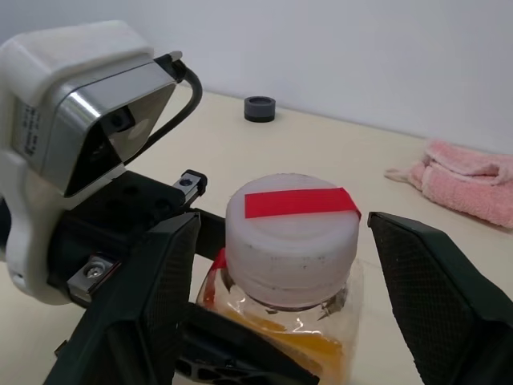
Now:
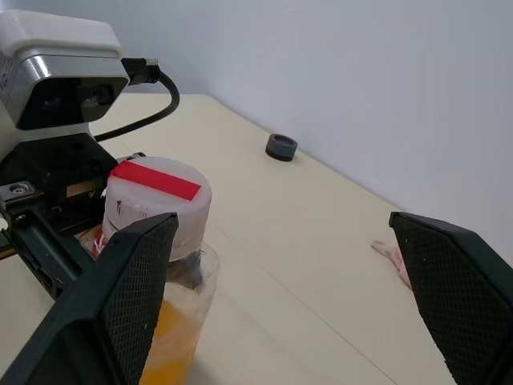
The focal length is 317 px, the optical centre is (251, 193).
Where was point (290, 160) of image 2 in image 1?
[273, 118]
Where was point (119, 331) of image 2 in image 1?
on the gripper
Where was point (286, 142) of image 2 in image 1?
[263, 102]
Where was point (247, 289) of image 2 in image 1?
hidden
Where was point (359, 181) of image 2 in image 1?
[345, 118]
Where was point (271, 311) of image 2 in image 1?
hidden
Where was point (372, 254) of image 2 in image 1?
[390, 184]
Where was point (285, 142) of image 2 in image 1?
[262, 102]
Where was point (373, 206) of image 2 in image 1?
[369, 138]
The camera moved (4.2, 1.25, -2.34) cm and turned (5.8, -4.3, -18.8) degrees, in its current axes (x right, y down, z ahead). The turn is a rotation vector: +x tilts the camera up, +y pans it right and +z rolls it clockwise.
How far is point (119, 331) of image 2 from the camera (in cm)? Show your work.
In image 1: it moves with the camera, so can't triangulate
Estimated depth ~ 6.3 cm
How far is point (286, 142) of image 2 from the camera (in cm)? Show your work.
In image 1: (263, 102)
Lens distortion: small
Without the rotation = (263, 102) rotated by (-5.8, 4.3, 18.8) degrees = (309, 147)
Disparity in x = 309 - 286 = 23 px
Pixels from centre = 309 - 251 = 58 px
Depth = (focal length * move right - pixels from centre * move ahead) / disparity = (317 * 4.2 - 58 * (-2.34)) / 23 = (1331.4 - (-135.72)) / 23 = 1467.12 / 23 = 63.8 cm
